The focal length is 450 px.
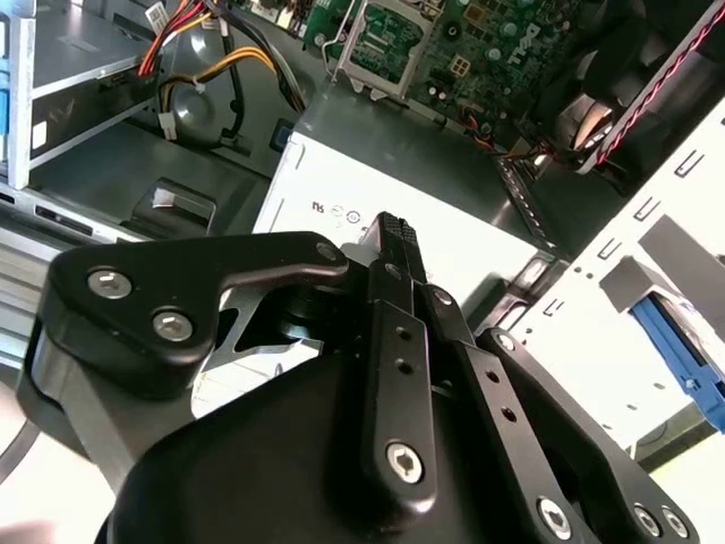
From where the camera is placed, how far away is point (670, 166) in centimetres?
17.5

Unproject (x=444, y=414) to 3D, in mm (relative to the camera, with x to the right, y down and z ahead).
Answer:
(16, 28, 87)

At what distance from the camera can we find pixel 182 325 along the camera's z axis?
72 millimetres

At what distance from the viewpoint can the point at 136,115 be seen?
331 millimetres

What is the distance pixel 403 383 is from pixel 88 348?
0.05 m

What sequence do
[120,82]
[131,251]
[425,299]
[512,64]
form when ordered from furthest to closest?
[512,64], [120,82], [425,299], [131,251]

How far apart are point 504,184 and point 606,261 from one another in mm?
96

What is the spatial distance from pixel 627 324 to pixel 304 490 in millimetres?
467

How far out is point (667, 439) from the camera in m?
1.78

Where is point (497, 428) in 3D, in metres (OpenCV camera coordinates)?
(0.024, 0.027, 0.077)

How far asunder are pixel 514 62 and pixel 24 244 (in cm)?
30.5

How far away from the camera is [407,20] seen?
0.922ft

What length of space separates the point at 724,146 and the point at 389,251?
140mm

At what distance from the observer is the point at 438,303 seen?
121 mm

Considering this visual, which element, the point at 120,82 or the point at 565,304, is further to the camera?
the point at 120,82

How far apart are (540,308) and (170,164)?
25.9 centimetres

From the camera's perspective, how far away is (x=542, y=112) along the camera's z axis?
0.833 ft

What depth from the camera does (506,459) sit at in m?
0.07

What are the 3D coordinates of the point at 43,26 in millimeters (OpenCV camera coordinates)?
(-176, -135, 246)

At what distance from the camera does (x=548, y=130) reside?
0.24m

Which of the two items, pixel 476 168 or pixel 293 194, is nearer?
pixel 293 194

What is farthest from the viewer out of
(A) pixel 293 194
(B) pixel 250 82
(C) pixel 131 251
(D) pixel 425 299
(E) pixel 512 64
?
(B) pixel 250 82

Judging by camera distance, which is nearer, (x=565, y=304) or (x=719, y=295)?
(x=565, y=304)
